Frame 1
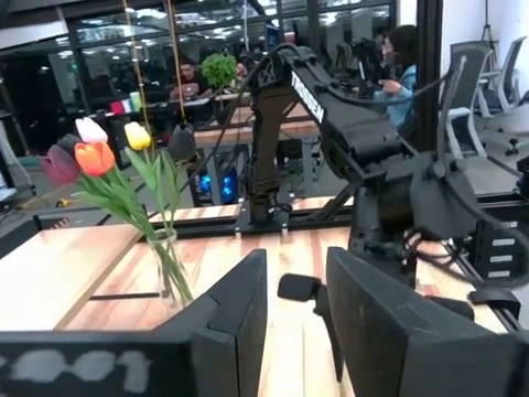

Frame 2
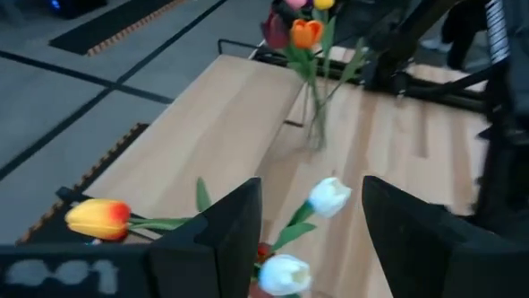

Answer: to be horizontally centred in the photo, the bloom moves right.
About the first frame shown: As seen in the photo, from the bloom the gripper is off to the right.
